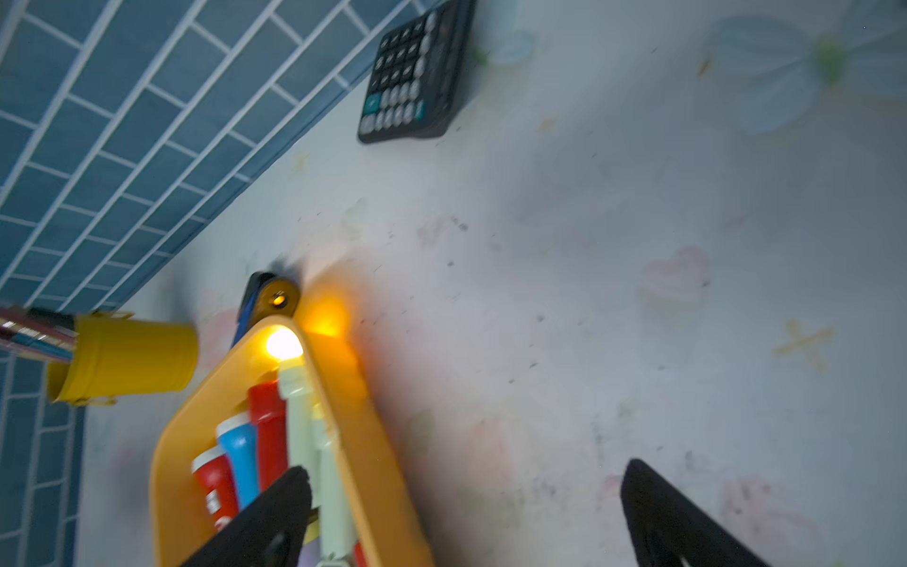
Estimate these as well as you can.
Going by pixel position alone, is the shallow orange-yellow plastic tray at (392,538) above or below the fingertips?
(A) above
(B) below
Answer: B
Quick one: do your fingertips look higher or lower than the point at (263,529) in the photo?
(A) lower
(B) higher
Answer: B
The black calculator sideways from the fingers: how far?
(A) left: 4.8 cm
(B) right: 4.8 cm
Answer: A
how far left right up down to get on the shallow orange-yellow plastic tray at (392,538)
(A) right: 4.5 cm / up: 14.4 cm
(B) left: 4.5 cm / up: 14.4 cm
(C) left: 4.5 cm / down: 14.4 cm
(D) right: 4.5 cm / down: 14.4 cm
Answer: C
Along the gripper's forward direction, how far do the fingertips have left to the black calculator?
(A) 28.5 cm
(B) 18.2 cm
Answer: A
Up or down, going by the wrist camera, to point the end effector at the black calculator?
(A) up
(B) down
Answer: A
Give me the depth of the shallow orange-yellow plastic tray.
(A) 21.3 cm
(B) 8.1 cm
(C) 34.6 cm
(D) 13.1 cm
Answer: A
